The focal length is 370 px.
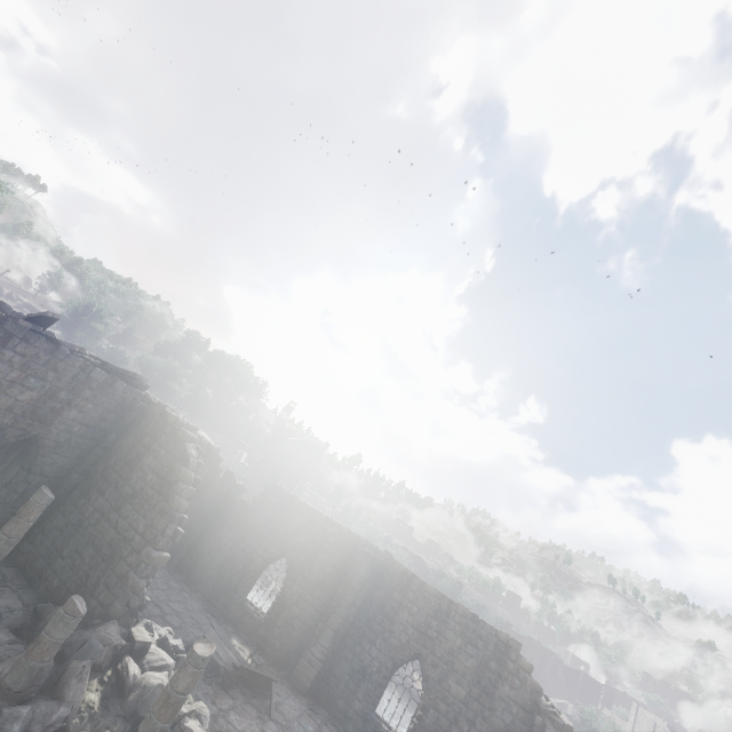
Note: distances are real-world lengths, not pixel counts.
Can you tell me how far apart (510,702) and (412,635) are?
465 cm

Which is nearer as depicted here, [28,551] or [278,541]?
[28,551]

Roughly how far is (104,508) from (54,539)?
1871 millimetres

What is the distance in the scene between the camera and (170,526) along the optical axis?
12594mm

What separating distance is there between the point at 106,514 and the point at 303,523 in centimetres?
1043

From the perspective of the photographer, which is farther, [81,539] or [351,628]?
[351,628]

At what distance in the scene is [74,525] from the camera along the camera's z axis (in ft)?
42.9

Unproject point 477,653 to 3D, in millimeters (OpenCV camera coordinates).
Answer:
(5084, 13115, 16688)

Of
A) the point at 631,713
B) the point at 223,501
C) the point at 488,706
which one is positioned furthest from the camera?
the point at 631,713

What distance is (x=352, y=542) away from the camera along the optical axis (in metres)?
20.0

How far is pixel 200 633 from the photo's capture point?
1631 centimetres

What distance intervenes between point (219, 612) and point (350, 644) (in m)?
7.23

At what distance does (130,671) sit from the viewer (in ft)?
32.7

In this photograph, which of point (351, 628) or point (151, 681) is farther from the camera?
point (351, 628)

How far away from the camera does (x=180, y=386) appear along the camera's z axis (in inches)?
2815

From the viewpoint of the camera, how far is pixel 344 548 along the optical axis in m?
20.0

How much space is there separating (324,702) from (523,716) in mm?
8693

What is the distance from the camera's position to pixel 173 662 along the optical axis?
11078mm

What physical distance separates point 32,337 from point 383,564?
17.8 meters

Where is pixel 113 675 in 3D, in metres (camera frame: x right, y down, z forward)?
(-6.96, 8.54, 10.10)

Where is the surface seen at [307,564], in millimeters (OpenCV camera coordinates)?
(-3204, 10793, 19906)

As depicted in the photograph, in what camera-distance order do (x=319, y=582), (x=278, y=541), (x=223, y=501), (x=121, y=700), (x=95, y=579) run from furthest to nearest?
(x=223, y=501), (x=278, y=541), (x=319, y=582), (x=95, y=579), (x=121, y=700)

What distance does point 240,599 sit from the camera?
64.6ft
